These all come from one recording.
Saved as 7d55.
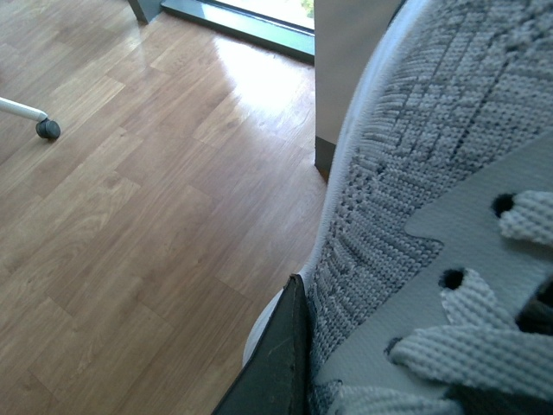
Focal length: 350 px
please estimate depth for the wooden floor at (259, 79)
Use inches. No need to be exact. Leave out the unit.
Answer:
40
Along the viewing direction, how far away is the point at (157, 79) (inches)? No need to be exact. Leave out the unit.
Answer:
42
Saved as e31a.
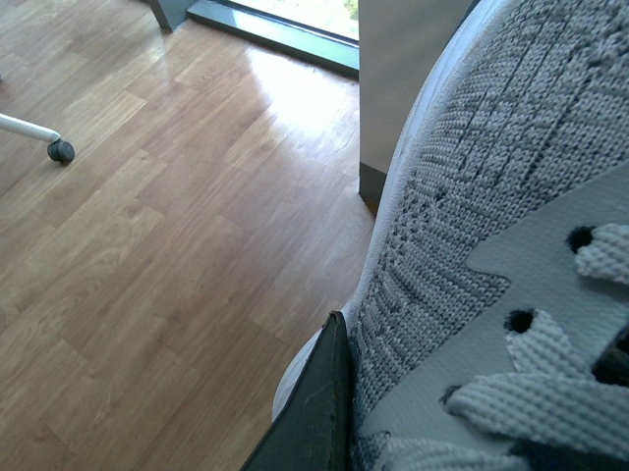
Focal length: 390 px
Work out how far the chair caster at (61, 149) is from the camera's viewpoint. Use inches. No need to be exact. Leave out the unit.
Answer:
38
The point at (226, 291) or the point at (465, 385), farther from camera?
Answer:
point at (226, 291)
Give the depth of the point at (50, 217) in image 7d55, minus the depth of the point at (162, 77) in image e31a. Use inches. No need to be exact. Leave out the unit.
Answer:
-10
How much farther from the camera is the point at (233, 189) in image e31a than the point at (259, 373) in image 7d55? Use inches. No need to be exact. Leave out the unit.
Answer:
33
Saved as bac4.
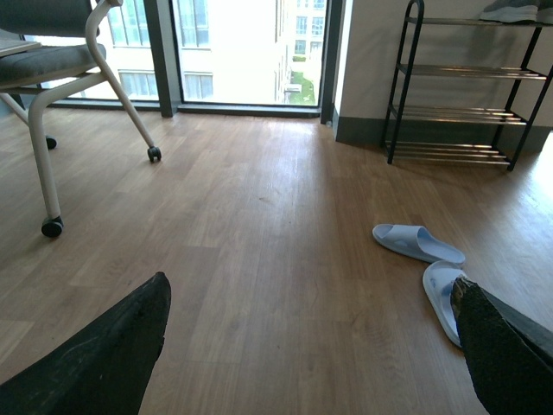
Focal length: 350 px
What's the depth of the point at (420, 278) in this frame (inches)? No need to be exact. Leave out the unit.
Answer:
32
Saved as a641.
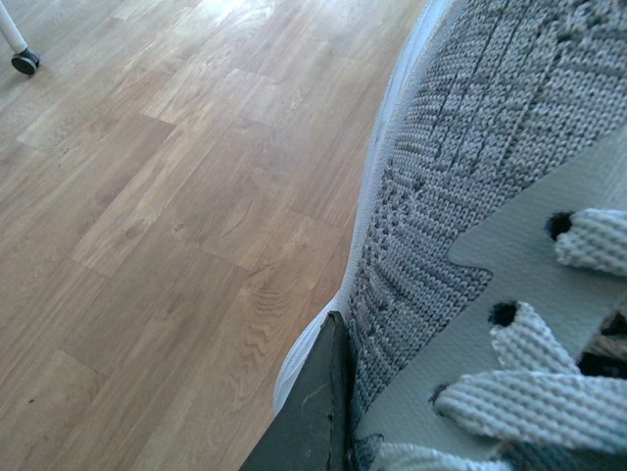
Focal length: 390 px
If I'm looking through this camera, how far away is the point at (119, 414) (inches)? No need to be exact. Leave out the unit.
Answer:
22
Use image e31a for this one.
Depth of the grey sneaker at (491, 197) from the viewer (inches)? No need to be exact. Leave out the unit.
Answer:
3
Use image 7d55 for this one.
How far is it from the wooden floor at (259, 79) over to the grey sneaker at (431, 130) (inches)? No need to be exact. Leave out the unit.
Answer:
41
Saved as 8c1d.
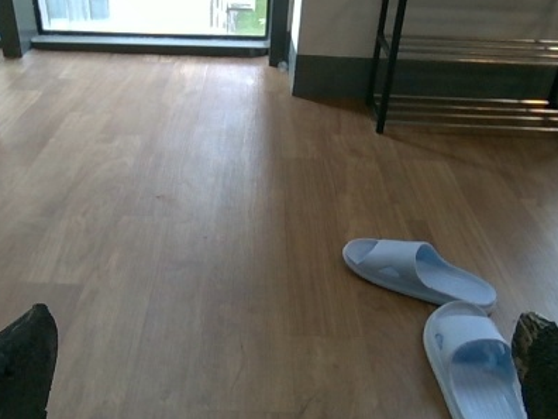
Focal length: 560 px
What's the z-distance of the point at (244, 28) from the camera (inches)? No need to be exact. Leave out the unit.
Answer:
76
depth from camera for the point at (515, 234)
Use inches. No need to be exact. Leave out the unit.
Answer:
40
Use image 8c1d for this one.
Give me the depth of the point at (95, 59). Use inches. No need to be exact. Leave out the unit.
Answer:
68
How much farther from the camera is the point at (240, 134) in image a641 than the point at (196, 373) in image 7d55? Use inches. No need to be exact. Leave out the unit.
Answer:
6
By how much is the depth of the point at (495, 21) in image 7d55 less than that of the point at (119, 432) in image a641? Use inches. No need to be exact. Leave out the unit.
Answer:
19
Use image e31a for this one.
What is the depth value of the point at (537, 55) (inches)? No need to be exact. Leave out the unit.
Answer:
3
